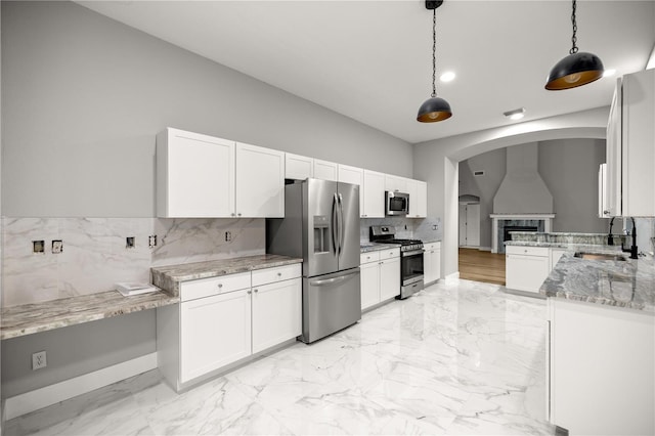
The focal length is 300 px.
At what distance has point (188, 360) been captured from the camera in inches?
92.4

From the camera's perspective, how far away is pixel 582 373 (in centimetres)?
172

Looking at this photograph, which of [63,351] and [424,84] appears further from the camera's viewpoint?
[424,84]

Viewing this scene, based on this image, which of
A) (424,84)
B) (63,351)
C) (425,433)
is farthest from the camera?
(424,84)

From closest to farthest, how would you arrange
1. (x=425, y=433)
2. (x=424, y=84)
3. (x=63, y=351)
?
(x=425, y=433) < (x=63, y=351) < (x=424, y=84)

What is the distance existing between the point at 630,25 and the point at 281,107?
11.5ft

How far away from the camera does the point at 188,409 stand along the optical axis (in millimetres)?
2160

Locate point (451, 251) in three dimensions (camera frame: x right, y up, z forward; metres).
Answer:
(2.68, -0.72, 6.39)

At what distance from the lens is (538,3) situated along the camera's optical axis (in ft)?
7.73

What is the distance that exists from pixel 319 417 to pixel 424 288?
3.95 meters

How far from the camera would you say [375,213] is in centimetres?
489

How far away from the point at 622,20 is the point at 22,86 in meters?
4.81

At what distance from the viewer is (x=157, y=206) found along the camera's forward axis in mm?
2717

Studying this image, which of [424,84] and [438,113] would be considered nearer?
[438,113]

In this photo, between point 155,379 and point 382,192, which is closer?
point 155,379

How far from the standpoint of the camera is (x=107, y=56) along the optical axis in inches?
98.1

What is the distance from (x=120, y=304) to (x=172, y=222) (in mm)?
940

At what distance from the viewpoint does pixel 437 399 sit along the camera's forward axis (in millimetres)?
2273

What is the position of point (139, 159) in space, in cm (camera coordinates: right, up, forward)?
(-167, 52, 264)

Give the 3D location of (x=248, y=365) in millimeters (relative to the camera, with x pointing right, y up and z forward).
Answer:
(-748, -1394, 2799)

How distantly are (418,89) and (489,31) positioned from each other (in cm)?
126

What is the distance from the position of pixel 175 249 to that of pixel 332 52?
251cm

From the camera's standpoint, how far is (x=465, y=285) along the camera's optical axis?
5949 mm
